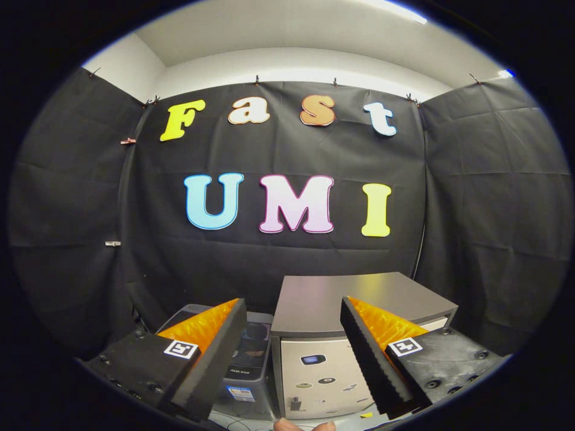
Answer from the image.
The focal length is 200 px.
**Question:** Compute the depth of the washing machine at x=253, y=350 in camera coordinates.
**Answer:** Around 44.2 centimeters

**Question:** Find the depth of the boxy grey cabinet at x=341, y=289.
**Answer:** Around 44.7 centimeters

**Question:** Please report the distance between the lens and the surface at x=152, y=258.
**Answer:** Around 92.8 centimeters

**Question:** Find the depth of the surface at x=417, y=223.
**Answer:** Around 92.4 centimeters

**Question:** Say the depth of the surface at x=227, y=116.
**Answer:** Around 96.1 centimeters

**Question:** Find the distance between the surface at x=274, y=322 and the camera.
**Answer:** Around 28.4 centimeters

**Question:** Find the distance between the surface at x=321, y=191 and the camera.
**Answer:** Around 93.6 centimeters

**Question:** How far apart are the washing machine at x=253, y=350 and the boxy grey cabinet at x=341, y=289 in real space, point to point?
**Answer:** Around 34.2 centimeters

